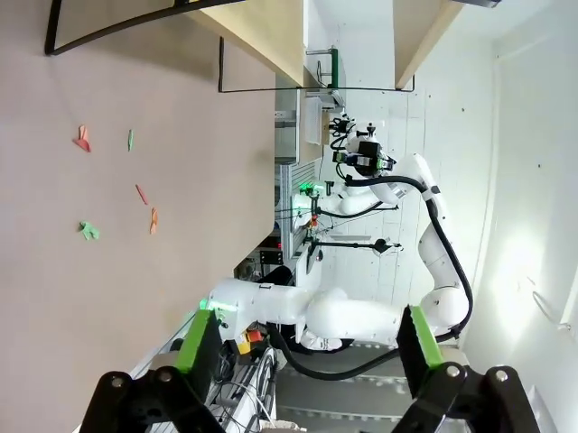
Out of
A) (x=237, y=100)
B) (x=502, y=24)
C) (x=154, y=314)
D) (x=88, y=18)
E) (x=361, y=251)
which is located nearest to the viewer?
(x=88, y=18)

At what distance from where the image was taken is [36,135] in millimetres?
222

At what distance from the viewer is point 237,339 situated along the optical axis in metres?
0.976

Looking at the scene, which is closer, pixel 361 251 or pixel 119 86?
pixel 119 86

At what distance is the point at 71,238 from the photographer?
0.279 metres

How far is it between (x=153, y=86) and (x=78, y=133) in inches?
5.88

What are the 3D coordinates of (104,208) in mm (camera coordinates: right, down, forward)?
(-207, -14, 326)

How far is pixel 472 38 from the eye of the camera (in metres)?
2.874

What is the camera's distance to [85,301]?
297mm

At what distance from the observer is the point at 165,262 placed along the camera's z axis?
0.459 meters

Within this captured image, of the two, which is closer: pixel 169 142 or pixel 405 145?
pixel 169 142

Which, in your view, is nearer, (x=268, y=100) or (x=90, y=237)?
(x=90, y=237)

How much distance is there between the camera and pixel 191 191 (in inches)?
20.57

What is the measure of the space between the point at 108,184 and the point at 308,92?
6.059 ft

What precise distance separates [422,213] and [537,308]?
173.5 cm

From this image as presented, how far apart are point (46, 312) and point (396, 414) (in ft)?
9.940

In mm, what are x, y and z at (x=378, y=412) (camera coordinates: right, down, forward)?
(818, 1745, 2546)

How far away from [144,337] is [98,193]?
8.30 inches

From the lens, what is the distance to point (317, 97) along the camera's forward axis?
7.388 feet

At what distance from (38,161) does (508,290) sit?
3727 mm

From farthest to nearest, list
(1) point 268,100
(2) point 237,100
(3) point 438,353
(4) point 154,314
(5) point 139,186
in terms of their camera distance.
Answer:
(1) point 268,100, (2) point 237,100, (4) point 154,314, (5) point 139,186, (3) point 438,353

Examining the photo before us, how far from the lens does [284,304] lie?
2.814ft

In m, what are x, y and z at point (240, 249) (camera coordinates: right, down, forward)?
(-0.114, 0.066, 0.763)
